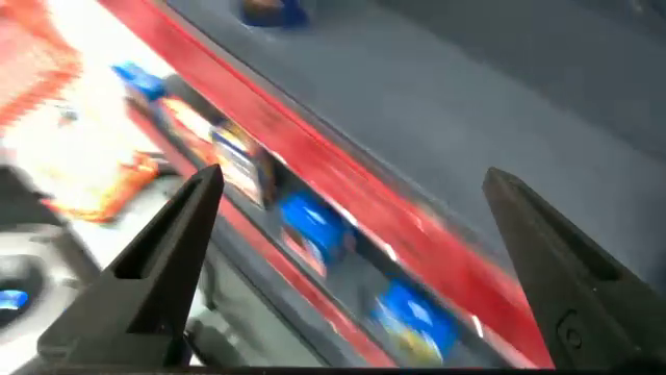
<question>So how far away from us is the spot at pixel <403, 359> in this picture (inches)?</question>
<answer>Its depth is about 21.3in.</answer>
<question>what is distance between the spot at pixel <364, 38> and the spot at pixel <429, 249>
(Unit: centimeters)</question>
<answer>It's about 19.0cm.</answer>
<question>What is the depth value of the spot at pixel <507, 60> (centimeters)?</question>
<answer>Somewhere near 28.8cm.</answer>
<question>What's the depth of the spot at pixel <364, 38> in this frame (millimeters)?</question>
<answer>The depth is 296mm.</answer>
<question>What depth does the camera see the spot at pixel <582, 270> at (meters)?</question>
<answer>0.079m from the camera.</answer>
